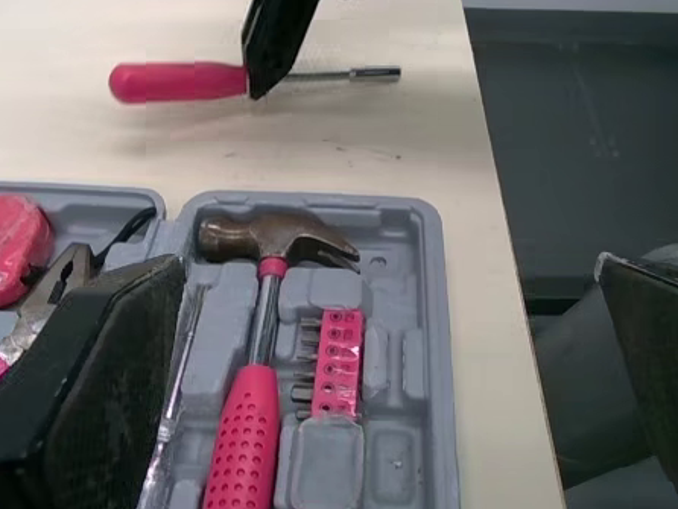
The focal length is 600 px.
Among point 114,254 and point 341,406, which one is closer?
point 341,406

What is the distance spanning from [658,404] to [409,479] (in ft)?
0.455

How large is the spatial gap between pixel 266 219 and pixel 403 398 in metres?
0.100

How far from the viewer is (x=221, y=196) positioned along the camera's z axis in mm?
278

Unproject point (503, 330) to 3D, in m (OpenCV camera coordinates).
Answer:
(0.071, 0.032, 0.258)

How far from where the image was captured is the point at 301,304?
0.804 feet

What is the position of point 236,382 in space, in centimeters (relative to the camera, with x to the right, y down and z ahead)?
(-3.8, 4.7, 22.5)

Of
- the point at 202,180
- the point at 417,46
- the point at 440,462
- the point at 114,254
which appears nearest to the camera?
the point at 440,462

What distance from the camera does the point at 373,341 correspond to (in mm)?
235

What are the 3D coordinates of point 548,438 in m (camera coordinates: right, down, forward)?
(0.079, 0.069, 0.228)

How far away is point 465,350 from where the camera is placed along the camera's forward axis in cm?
25.2

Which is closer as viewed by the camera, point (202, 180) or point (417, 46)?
point (202, 180)

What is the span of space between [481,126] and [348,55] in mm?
108

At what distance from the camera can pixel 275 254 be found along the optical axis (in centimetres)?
26.0

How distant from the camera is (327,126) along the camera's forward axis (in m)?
0.347

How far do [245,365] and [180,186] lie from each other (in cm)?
12.4

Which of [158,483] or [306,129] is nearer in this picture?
[158,483]

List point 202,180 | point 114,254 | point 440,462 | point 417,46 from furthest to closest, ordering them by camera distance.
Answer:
point 417,46
point 202,180
point 114,254
point 440,462

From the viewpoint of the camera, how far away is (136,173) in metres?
0.323

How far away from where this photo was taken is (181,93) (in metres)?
0.323

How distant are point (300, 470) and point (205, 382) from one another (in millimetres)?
49

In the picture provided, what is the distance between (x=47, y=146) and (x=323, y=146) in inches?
6.19

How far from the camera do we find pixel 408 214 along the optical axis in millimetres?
274
